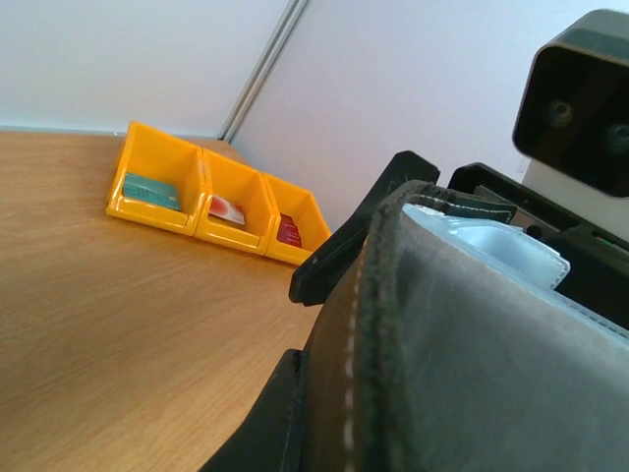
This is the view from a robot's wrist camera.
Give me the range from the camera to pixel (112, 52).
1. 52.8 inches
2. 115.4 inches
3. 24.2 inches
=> 3.
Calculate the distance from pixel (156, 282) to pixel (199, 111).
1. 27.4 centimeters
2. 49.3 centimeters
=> 2.
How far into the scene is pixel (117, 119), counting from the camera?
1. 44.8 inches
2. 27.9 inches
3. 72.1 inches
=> 2.
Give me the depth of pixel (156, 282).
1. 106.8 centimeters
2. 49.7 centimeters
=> 2.
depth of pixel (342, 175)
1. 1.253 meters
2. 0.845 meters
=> 2.
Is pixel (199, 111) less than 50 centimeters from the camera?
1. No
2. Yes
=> 1.
